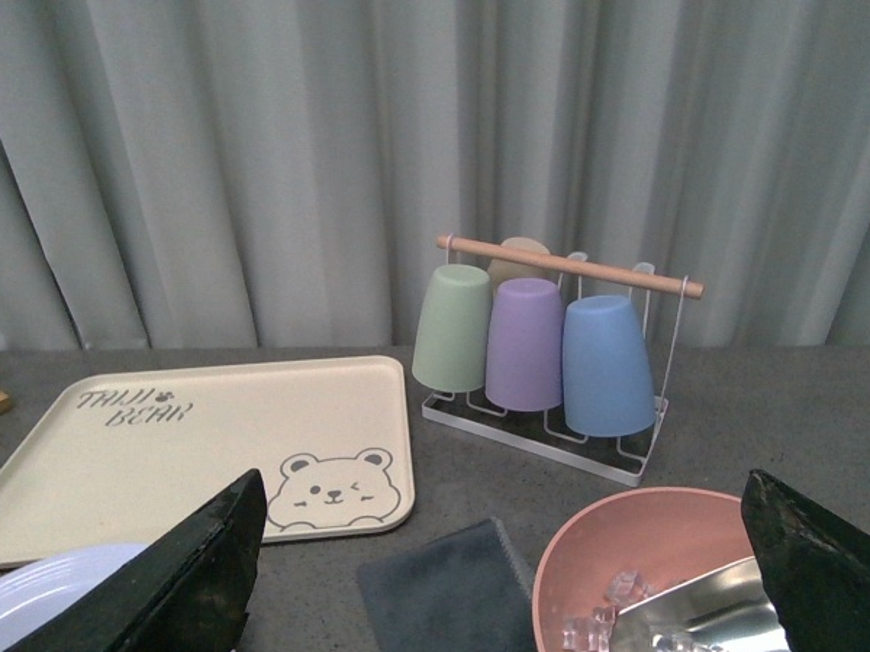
Input: What's nearer the fingertips, the dark grey cloth at [450, 602] or the plate at [31, 594]? Answer in a sentence.
Output: My pick is the dark grey cloth.
Input: If the hand keeps moving straight where it points, how far until the fingertips are level with the pink bowl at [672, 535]? Tell me briefly.
Output: 7.9 inches from the fingertips.
Input: What two moves in the plane perpendicular to the gripper's axis would put the TCP in line with the pink bowl? Answer in a sentence.
Output: Translate 5.7 inches to the right and 9.1 inches down.
